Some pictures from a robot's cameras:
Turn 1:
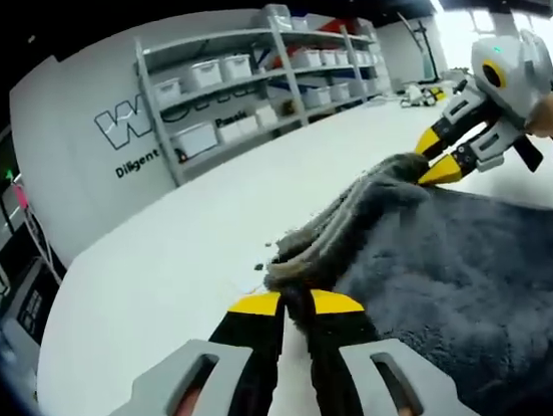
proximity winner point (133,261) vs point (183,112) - point (133,261)
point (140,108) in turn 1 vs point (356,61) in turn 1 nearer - point (140,108) in turn 1
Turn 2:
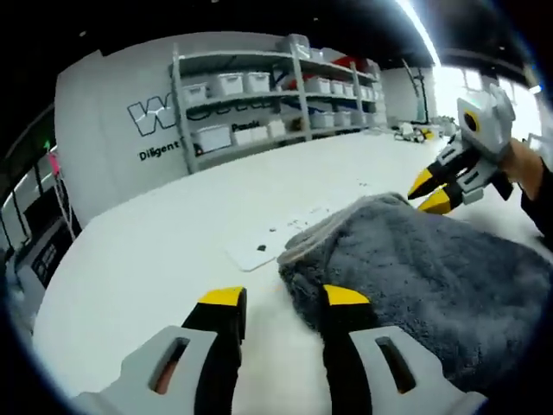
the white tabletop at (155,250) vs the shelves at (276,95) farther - the shelves
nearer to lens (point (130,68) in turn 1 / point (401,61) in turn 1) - point (130,68) in turn 1
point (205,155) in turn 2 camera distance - 1.73 metres
